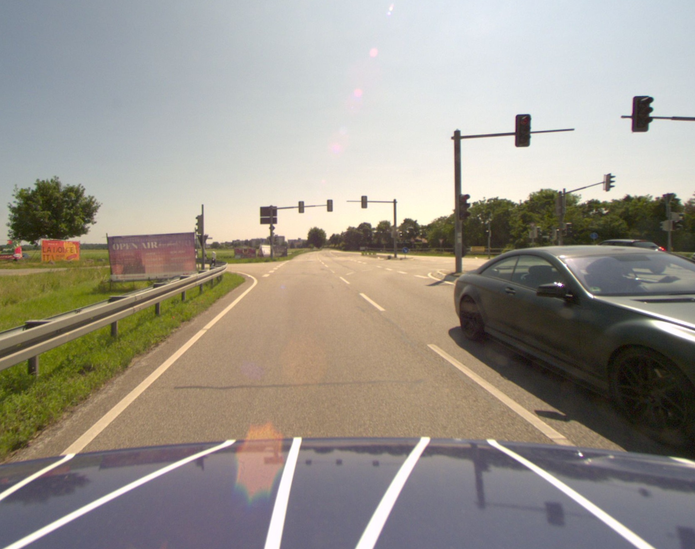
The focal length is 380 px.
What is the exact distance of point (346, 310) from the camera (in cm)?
954

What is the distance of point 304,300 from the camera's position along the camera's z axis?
1091 centimetres

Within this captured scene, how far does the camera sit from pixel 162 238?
13.7 metres

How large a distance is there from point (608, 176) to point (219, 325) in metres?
34.4

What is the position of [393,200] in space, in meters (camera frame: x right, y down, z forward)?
(4.55, -7.93, 40.88)

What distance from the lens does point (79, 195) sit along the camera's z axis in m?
46.3

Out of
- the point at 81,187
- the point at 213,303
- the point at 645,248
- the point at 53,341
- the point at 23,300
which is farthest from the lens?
the point at 81,187

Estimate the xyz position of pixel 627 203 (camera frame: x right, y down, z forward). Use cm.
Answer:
(5526, -1462, 8366)

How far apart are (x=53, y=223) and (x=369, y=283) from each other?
47676 mm

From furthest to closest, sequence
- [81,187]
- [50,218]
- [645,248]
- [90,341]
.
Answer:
[81,187] > [50,218] > [645,248] > [90,341]

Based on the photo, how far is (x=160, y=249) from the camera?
13.8 m

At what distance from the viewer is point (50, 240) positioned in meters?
38.1

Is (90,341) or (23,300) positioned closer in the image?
(90,341)

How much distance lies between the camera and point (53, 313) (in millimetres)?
9390

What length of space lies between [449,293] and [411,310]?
267 centimetres

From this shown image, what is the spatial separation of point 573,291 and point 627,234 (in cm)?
8788

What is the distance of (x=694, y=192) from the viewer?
259 ft

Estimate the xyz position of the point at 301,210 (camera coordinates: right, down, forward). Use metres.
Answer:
(-5.76, -7.68, 44.32)

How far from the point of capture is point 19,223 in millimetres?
41424

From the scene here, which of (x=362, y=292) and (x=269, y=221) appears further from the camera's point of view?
(x=269, y=221)

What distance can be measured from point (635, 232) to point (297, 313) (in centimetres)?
8725

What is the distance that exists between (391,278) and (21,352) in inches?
592
